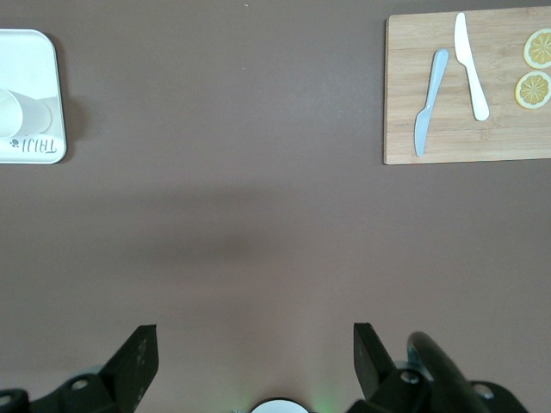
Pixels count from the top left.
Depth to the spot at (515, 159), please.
Depth: 58 centimeters.
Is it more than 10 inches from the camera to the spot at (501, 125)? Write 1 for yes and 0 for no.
1
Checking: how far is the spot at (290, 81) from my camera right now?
Roughly 57 centimeters from the viewpoint.
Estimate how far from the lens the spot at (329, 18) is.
Around 55 centimeters.
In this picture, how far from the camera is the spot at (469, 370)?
67 centimeters, roughly.
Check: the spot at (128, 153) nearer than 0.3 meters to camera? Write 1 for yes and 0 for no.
0
